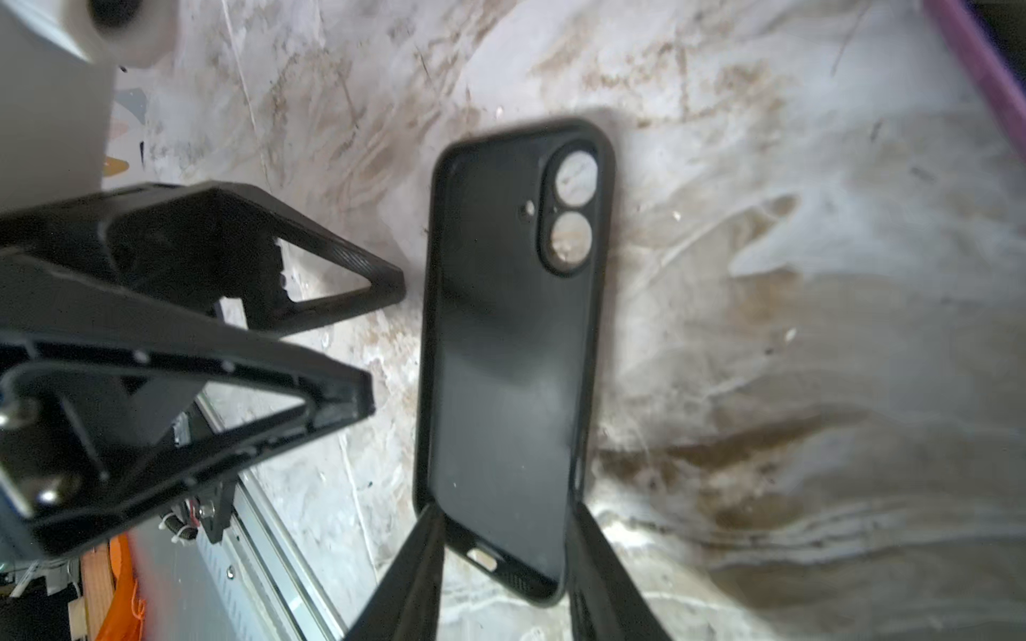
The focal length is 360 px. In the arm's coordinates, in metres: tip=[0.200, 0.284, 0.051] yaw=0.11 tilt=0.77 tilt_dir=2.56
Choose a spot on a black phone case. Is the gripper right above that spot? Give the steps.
Black phone case: pixel (511, 314)
Spot straight below the gripper: (565, 474)
Error right in the picture: about -0.022 m
Error up in the picture: about 0.051 m
Picture right, in the arm's axes = (cos(yaw), sin(yaw)) = (cos(0.11), sin(0.11)) = (0.994, 0.110)
Picture up, in the arm's axes = (-sin(yaw), cos(yaw)) = (-0.110, 0.994)
Move = error right * picture right + error up * picture up = -0.022 * (0.994, 0.110) + 0.051 * (-0.110, 0.994) = (-0.027, 0.048) m
Target = tip + move = (0.200, 0.284) + (-0.027, 0.048) = (0.173, 0.332) m
Distance to move = sqrt((-0.027)^2 + 0.048^2) = 0.055 m
Lined up (within 0.02 m)? 0.055 >= 0.02, so no
